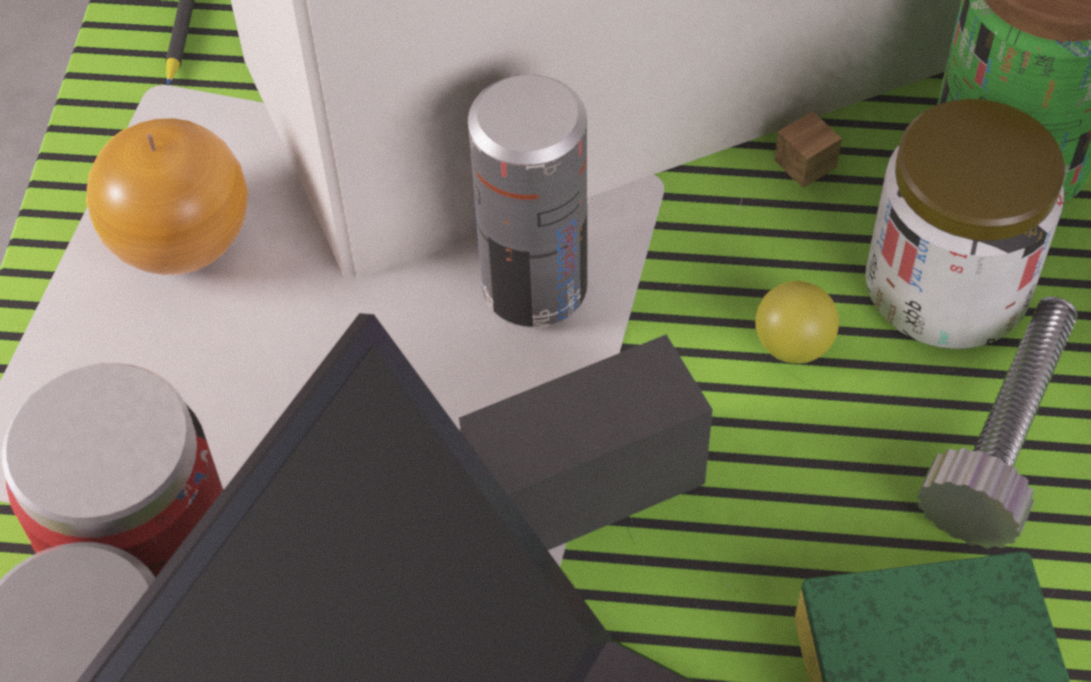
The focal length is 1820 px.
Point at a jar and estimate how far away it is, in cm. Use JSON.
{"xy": [965, 222], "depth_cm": 81.6}
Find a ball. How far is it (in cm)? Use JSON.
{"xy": [797, 321], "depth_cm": 86.3}
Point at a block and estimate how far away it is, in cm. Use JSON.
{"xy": [597, 442], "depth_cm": 79.3}
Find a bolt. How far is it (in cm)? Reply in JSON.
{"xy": [986, 474], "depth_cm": 80.2}
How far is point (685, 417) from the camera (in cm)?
79.9
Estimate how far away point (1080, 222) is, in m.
0.939
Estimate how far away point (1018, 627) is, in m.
0.771
